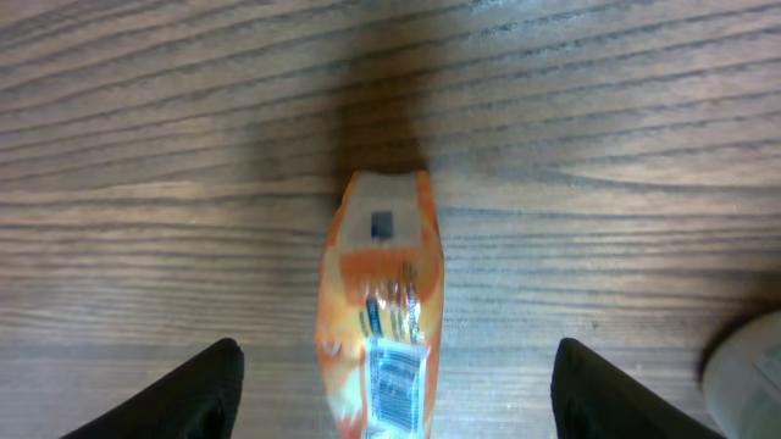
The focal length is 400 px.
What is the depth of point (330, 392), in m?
0.11
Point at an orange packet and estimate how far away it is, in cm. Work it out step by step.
Location: (378, 331)
Edge pixels: (319, 300), (442, 309)
Size in the image = √((442 - 319)² + (309 - 300)²) = 123 px
True size ≈ 3.0 cm
Depth = focal length · true size / size in the image = 400 · 3.0 / 123 = 9.8 cm
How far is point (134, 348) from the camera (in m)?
0.17
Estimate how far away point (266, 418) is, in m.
0.19
